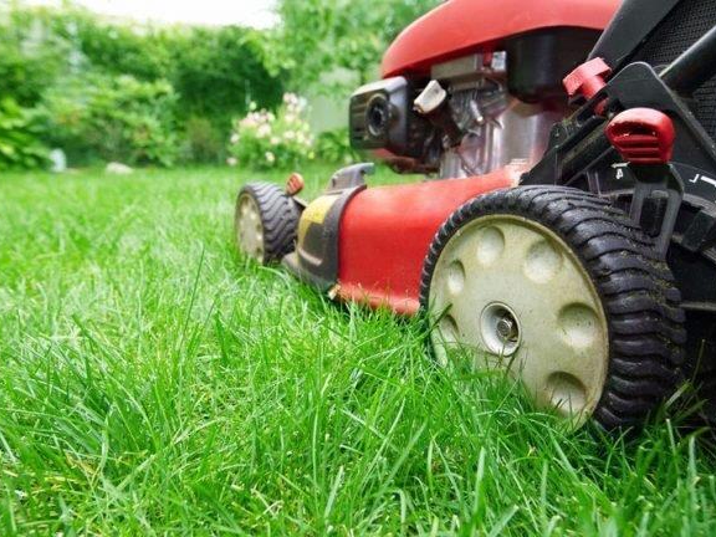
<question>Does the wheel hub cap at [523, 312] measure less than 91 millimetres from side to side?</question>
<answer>no</answer>
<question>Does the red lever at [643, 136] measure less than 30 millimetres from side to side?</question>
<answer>no</answer>
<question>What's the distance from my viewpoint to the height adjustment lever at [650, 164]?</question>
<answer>568 millimetres</answer>
